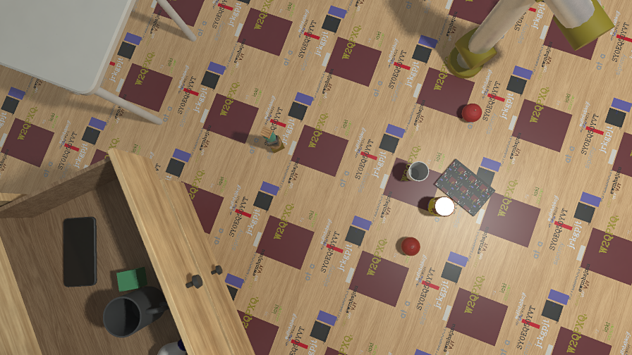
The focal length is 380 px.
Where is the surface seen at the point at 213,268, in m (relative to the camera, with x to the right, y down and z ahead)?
(-0.300, 0.265, 1.125)

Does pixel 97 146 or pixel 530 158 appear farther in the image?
pixel 97 146

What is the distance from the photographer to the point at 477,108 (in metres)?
1.46

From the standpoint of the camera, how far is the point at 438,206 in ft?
4.56

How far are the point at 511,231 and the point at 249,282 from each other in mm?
1035

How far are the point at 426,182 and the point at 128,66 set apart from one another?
132.9 cm

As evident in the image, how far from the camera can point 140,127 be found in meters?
1.60

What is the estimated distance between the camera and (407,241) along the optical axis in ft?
4.71

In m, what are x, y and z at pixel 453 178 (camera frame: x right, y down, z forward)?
(0.534, 0.004, 1.494)

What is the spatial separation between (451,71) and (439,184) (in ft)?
1.50

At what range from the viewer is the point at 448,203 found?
4.556 feet

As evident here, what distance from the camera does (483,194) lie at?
58.36 inches

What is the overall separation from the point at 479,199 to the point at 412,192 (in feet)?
0.83

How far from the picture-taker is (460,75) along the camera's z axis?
1506mm

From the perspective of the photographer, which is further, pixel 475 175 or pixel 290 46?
pixel 290 46

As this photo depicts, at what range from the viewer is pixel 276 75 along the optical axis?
5.196 feet

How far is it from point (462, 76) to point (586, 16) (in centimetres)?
51.6

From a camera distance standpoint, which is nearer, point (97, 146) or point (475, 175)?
point (475, 175)

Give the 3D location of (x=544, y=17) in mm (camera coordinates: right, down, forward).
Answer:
(916, -642, 1538)

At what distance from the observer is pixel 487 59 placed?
140.9 cm

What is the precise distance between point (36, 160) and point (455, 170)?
172.2 centimetres
